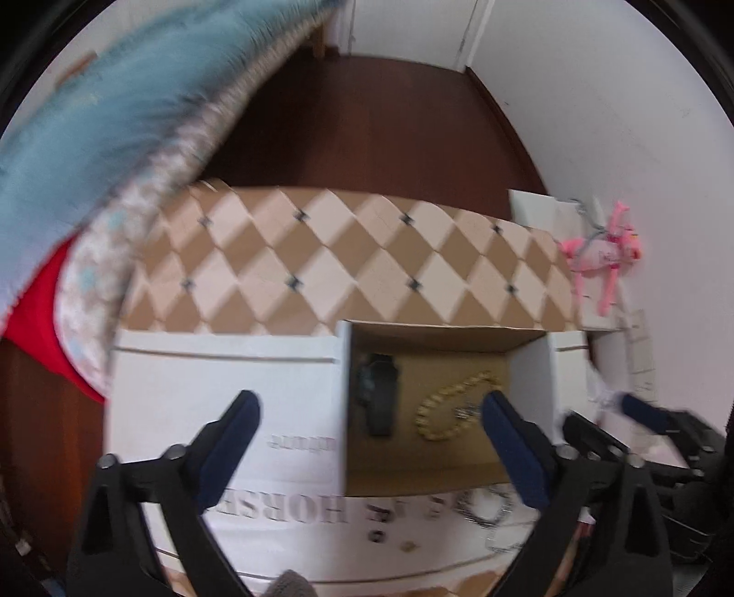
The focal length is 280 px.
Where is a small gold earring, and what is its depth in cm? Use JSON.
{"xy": [406, 545], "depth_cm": 19.4}
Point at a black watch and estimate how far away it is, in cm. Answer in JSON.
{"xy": [379, 391], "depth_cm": 19.2}
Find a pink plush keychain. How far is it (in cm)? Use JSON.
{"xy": [601, 253], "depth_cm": 56.7}
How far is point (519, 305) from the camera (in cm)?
29.3
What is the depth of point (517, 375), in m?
0.246
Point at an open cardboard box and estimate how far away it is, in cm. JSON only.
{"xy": [528, 368], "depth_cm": 23.1}
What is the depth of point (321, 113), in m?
1.045
